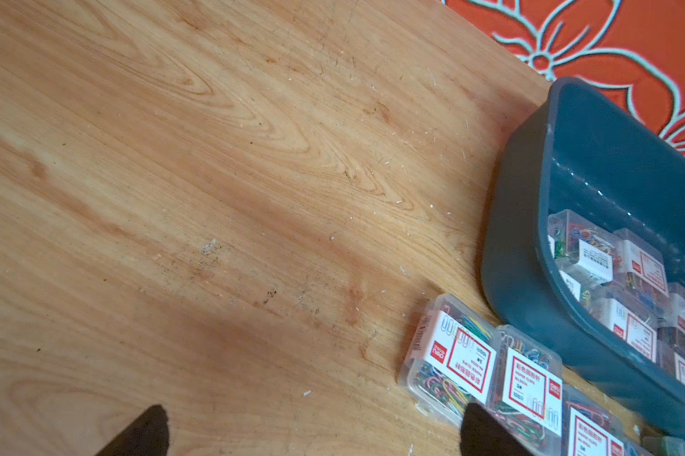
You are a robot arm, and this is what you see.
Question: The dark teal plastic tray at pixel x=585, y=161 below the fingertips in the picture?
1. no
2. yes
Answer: 1

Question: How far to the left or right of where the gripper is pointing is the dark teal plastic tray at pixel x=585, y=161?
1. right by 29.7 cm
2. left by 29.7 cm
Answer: 1

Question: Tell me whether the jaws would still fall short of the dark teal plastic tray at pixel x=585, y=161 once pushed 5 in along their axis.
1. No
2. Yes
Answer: 2

